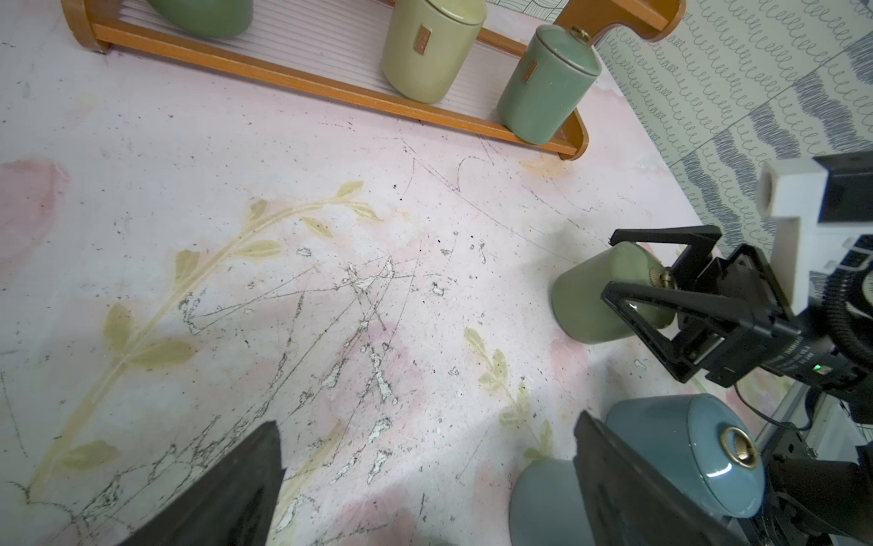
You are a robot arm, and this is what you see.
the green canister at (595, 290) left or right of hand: Right.
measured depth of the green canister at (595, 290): 27 centimeters.
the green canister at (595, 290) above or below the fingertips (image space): Above.
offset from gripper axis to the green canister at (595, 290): Right by 15 centimeters and down by 5 centimeters.
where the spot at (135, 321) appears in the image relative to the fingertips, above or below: Above.
